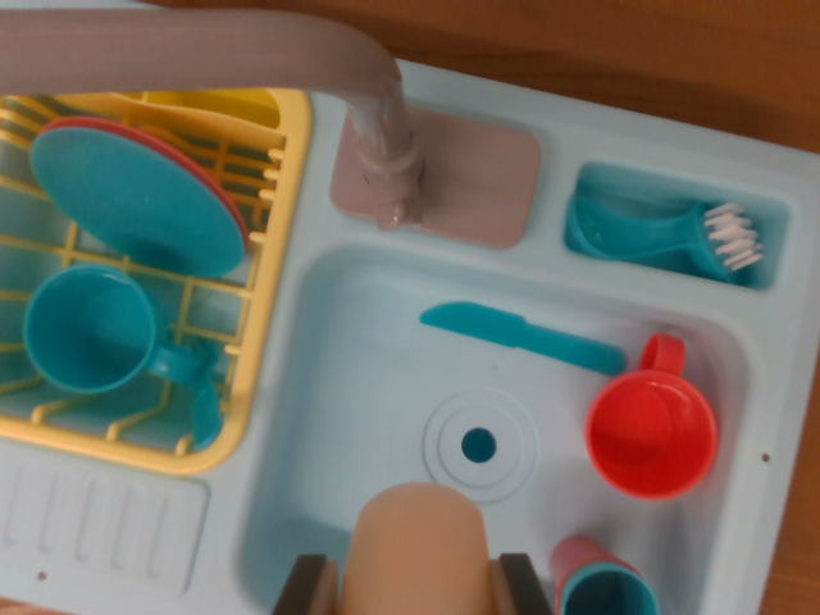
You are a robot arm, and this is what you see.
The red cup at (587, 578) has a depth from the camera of 394 mm.
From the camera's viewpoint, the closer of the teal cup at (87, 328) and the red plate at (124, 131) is the red plate.
